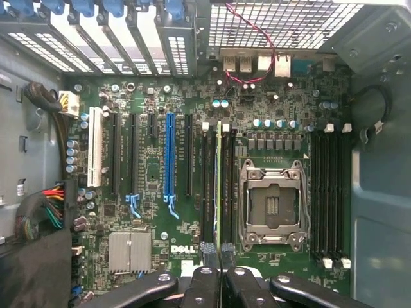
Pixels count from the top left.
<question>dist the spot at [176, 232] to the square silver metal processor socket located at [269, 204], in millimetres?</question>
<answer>approximately 110mm</answer>
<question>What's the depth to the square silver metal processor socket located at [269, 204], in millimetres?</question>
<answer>approximately 286mm</answer>
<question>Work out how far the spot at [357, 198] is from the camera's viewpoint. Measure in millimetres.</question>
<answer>approximately 284mm</answer>
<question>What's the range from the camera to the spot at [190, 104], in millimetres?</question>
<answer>approximately 289mm</answer>
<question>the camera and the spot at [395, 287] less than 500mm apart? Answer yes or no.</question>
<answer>yes</answer>
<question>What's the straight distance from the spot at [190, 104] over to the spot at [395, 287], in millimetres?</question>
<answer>approximately 266mm</answer>
